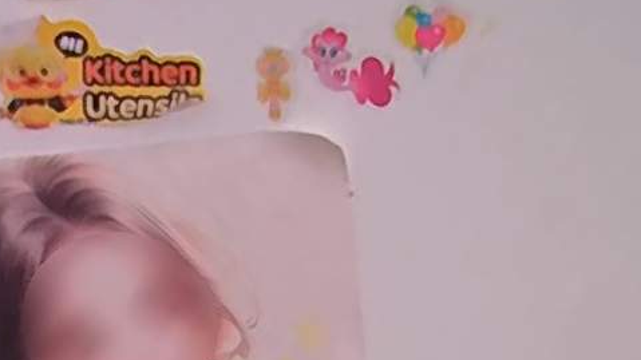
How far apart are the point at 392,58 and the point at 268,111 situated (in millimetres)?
39

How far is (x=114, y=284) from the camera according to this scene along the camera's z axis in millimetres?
224

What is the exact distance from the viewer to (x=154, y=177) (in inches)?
8.55

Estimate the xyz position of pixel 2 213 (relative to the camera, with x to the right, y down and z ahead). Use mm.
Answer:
(-93, 10, 219)

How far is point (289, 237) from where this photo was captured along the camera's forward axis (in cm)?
22.0

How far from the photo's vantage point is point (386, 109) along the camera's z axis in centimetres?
21.5

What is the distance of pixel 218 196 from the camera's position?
0.714 feet

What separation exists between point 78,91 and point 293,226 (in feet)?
0.239

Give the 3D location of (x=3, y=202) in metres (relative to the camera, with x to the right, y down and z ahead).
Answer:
(-0.093, 0.007, 0.219)

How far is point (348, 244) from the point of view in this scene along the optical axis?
0.721 ft

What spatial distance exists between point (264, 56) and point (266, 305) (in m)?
0.073

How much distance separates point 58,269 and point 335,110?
0.095 meters

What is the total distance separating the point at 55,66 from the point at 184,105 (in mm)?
39

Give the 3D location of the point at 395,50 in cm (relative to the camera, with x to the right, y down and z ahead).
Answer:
(2.1, -3.7, 21.2)

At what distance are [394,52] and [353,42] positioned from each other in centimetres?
1.2

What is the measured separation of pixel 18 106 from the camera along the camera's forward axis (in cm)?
21.6

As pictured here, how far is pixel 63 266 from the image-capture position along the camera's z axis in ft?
0.731

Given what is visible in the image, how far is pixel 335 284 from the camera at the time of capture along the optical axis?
0.729 ft
